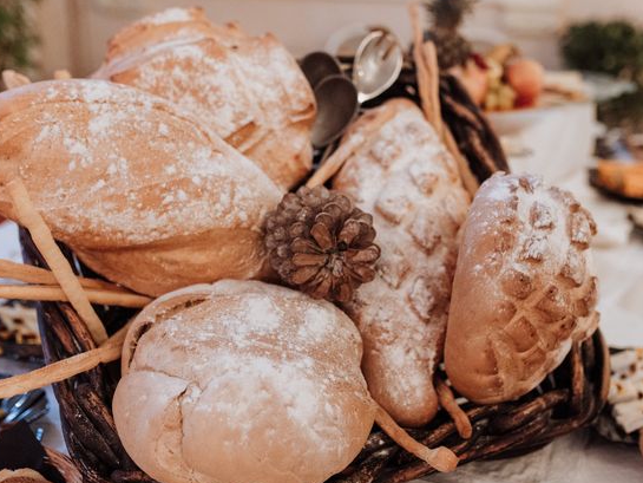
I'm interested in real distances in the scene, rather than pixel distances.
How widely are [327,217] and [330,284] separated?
62 millimetres

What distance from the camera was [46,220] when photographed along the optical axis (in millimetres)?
626

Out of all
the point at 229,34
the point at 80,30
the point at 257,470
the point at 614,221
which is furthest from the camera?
the point at 80,30

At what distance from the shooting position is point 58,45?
4663 mm

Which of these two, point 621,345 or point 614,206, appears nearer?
point 621,345

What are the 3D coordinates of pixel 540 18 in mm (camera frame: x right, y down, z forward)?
(1579, -1604, 4828)

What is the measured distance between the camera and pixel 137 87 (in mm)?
770

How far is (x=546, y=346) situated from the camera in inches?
24.3

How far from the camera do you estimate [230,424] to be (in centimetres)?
50

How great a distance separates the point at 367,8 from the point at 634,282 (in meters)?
3.74

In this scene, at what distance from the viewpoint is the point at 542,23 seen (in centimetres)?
484

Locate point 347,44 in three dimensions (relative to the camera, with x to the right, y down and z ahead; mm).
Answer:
(43, -326, 1110)

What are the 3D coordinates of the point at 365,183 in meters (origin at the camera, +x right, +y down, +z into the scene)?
(0.05, -0.07, 0.78)

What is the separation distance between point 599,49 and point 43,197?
433 centimetres

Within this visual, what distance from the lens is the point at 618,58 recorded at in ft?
13.7

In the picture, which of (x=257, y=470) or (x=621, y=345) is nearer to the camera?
(x=257, y=470)

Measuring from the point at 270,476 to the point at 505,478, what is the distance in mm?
302

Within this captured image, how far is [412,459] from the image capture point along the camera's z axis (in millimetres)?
601

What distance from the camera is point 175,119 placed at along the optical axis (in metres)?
0.68

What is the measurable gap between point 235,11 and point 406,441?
4327 mm

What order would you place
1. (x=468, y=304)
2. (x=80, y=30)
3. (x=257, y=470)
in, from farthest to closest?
(x=80, y=30) > (x=468, y=304) > (x=257, y=470)

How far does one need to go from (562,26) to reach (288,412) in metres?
5.08
